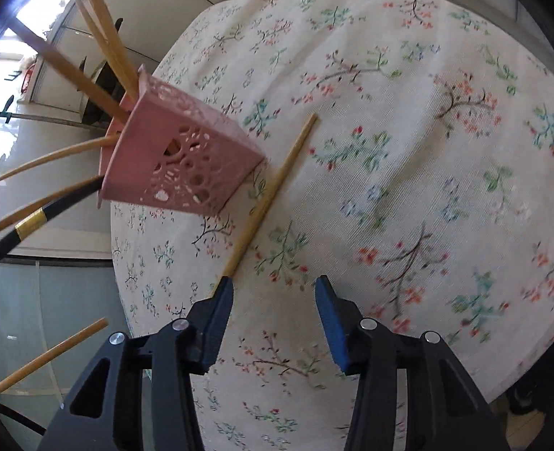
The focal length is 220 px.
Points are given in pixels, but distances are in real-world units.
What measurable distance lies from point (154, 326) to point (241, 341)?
6.54 inches

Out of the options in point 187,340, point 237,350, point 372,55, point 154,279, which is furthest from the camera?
point 154,279

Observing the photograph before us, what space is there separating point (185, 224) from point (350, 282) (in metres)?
0.165

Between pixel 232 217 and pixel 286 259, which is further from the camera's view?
pixel 232 217

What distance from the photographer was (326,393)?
11.8 centimetres

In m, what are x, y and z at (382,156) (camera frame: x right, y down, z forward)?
(0.061, -0.040, 0.114)

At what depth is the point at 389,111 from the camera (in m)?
0.111

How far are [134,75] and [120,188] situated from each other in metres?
0.078

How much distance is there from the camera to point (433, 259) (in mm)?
95

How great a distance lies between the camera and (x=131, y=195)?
11.8 centimetres

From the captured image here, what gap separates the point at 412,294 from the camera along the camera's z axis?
0.100 m

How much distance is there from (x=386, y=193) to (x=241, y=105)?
0.149 meters

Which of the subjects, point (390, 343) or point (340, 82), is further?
point (340, 82)

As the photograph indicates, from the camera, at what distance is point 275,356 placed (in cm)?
14.3

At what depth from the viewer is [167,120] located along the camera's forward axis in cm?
9.7

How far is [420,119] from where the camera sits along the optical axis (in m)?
0.100

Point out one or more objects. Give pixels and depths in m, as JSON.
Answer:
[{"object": "loose stick", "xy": [270, 191], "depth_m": 0.153}, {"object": "flowered cloth", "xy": [404, 169], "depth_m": 0.107}]

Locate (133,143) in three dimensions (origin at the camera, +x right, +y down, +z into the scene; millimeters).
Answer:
(-75, -43, 93)
